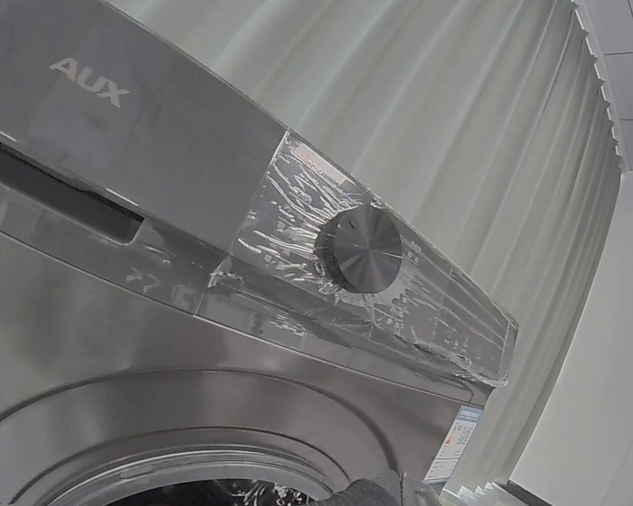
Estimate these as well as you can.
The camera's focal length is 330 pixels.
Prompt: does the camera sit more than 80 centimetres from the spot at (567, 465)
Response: Yes.

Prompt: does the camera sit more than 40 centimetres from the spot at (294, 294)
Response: No.

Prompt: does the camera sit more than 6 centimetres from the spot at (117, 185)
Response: Yes.

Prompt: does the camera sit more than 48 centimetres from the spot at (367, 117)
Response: Yes.

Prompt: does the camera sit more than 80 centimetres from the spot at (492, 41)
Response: Yes.

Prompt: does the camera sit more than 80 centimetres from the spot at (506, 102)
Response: Yes.

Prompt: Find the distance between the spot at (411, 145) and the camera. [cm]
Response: 91.7 centimetres.

